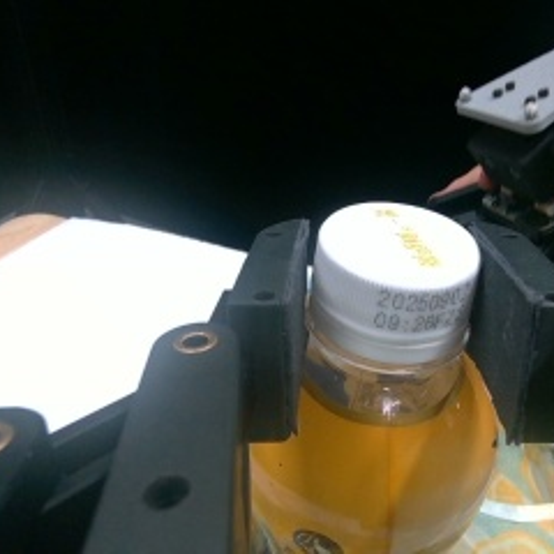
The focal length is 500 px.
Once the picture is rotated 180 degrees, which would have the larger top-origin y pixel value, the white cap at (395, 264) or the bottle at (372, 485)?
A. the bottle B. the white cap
B. the white cap
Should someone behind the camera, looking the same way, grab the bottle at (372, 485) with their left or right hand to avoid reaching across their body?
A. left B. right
B. right
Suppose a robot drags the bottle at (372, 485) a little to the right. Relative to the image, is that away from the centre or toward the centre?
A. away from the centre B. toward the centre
A. away from the centre
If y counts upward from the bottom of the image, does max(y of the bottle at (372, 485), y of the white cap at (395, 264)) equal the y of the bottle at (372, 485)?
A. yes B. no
B. no
